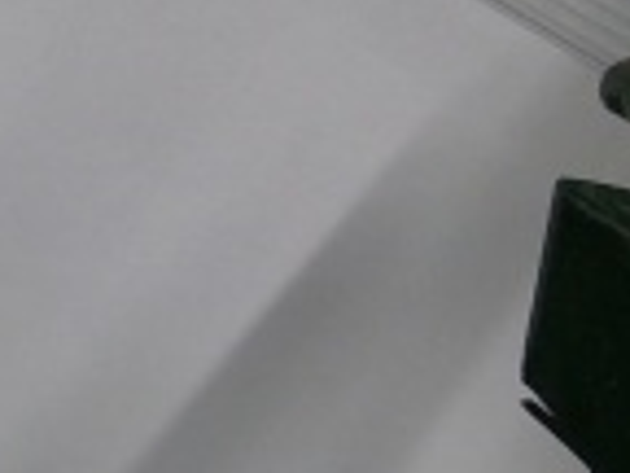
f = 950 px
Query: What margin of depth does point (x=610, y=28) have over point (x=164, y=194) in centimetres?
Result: It's 8.7 cm farther away.
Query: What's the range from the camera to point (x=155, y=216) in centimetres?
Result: About 27.8 cm from the camera.
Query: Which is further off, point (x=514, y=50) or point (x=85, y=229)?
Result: The more distant is point (x=514, y=50).
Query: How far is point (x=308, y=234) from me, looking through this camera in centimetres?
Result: Looks like 29.0 cm.
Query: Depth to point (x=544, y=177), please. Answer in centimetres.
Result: 32.6 cm.
